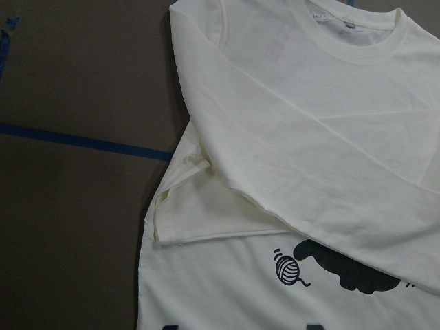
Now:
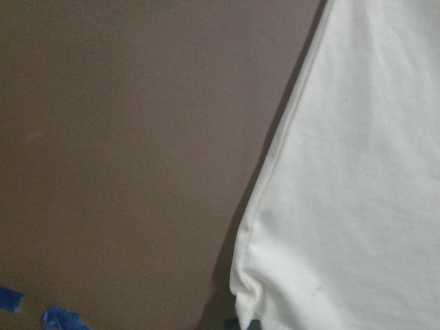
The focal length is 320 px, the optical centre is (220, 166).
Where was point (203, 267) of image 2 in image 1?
out of view
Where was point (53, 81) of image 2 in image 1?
out of view
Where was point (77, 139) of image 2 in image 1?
out of view
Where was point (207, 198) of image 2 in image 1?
out of view
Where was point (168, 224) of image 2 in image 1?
out of view
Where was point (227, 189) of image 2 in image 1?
out of view
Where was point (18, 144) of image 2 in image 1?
out of view
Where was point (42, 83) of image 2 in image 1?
out of view
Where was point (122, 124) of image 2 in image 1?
out of view
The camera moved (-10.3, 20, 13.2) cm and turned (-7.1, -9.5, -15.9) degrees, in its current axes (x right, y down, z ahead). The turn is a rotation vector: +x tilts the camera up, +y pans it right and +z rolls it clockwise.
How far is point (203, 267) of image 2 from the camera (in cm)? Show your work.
Match in image 1: out of view, so can't triangulate
Depth ~ 18.6 cm
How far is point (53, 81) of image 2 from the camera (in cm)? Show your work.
Match in image 1: out of view, so can't triangulate
Depth ~ 17.5 cm
